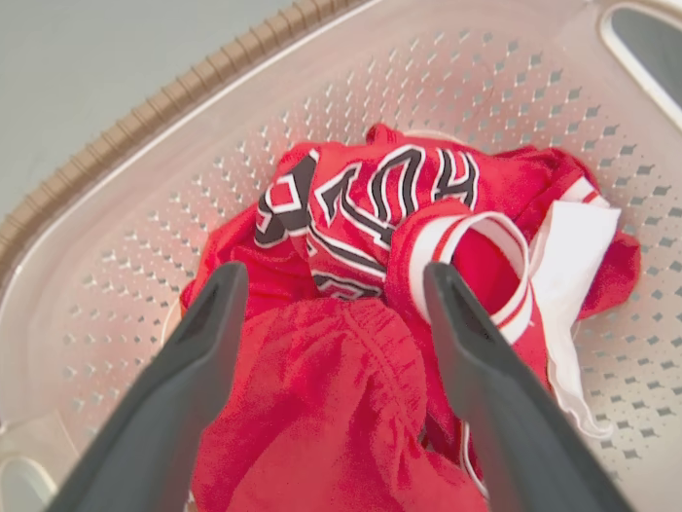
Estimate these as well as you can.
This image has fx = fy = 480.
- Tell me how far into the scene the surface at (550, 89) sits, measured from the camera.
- Depth: 23 cm.
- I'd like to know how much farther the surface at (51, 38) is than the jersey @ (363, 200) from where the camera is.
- The gap is 12 cm.
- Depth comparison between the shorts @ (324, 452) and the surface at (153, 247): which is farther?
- The surface at (153, 247) is deeper.
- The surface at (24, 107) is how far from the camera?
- Depth: 32 cm.
